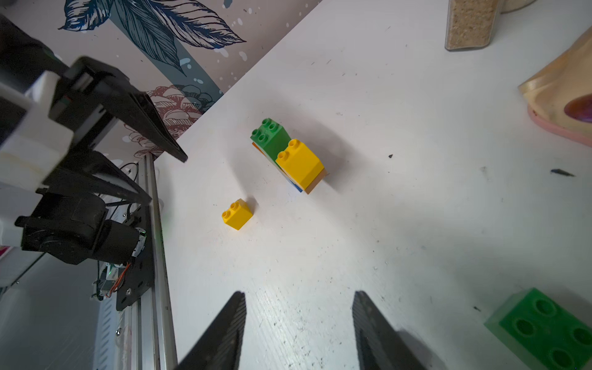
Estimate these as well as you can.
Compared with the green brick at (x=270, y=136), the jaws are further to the right in the image.
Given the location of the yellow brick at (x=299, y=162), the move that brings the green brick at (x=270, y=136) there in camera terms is 31 millimetres right, 28 millimetres down and 19 millimetres back.
